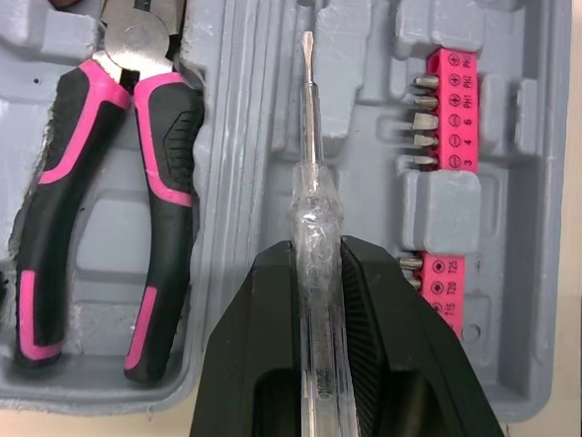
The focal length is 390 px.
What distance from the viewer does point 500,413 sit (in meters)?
0.131

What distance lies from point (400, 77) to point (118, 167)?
0.105 m

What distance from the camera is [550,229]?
13.5 cm

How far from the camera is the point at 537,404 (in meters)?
0.131

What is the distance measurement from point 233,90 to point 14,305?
0.098 metres

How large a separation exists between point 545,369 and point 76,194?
0.166m

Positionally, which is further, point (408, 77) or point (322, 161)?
point (408, 77)

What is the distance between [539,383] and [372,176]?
3.57 inches

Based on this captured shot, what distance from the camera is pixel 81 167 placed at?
11.9cm

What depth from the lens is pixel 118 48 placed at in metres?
0.121

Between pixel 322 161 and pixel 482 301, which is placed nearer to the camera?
pixel 322 161

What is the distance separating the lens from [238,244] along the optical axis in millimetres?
123

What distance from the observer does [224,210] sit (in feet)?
0.406

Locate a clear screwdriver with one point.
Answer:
(313, 208)

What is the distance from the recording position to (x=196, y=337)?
0.119 metres

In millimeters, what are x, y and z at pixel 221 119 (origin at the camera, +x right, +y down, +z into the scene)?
(-22, -32, 125)

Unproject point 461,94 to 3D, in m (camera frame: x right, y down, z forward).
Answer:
(0.060, -0.044, 0.136)

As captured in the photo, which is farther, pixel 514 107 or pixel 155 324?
pixel 514 107
